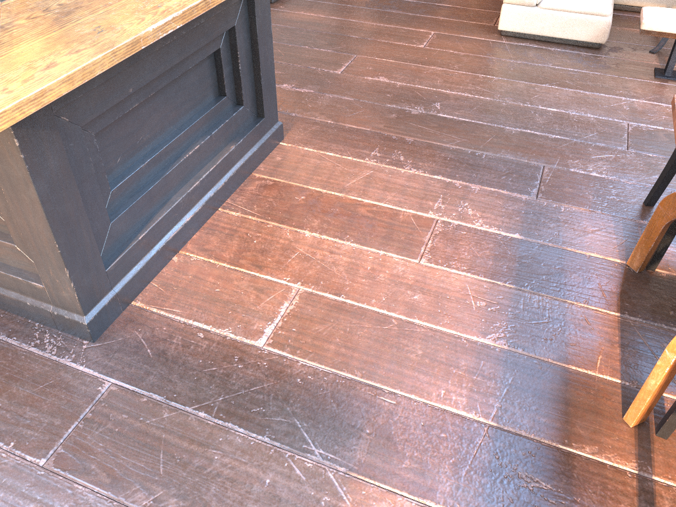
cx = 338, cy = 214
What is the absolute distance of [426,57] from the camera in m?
4.13

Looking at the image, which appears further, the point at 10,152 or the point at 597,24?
the point at 597,24

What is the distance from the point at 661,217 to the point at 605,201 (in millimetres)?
583

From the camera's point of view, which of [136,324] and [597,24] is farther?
[597,24]

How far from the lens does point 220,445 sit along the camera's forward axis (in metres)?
1.79

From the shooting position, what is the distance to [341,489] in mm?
1687

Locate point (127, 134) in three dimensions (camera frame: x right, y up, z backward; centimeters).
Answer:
(-80, 30, -222)

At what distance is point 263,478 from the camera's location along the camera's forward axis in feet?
5.62

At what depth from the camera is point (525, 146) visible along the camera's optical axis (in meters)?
3.18

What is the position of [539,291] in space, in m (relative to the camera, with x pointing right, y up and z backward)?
(0.80, -0.31, -2.31)

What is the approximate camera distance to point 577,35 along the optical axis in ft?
13.8

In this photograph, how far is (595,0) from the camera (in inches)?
162

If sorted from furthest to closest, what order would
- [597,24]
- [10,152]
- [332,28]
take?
1. [332,28]
2. [597,24]
3. [10,152]

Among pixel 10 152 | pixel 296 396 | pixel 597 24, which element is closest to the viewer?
pixel 10 152

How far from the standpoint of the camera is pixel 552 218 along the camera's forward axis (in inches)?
106

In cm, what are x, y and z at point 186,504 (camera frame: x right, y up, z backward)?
(-43, -82, -165)

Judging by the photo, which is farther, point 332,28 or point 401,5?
point 401,5

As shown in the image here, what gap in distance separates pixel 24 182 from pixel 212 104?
1.11m

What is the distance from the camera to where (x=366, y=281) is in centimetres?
236

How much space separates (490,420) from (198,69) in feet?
6.01

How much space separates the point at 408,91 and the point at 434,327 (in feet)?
6.39

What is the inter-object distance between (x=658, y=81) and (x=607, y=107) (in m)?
0.59

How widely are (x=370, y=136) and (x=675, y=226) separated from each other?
158 centimetres
